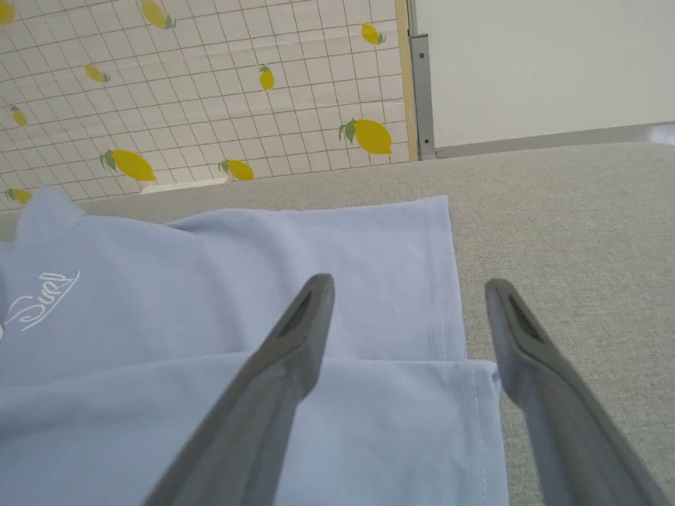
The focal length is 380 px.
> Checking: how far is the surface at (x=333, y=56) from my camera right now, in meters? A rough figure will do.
Close to 0.80 meters.
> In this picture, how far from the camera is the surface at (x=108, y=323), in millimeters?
Estimated at 278 millimeters.
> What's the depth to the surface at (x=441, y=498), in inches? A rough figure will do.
The depth is 6 inches.
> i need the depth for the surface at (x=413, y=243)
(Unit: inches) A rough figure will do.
I'd estimate 11 inches.
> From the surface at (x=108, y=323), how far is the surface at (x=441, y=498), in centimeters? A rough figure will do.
It comes to 24 centimeters.
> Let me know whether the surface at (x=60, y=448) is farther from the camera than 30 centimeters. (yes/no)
no
